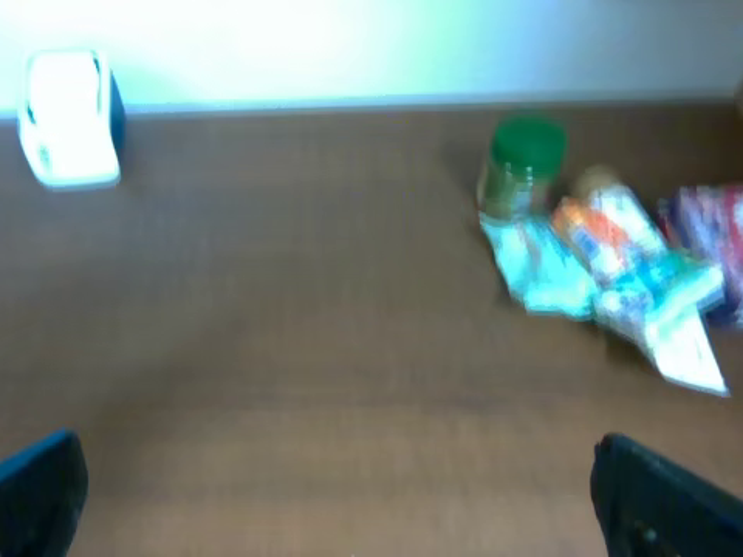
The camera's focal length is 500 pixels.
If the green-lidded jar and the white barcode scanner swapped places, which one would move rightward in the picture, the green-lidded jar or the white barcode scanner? the white barcode scanner
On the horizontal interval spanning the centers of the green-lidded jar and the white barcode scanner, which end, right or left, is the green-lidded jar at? right
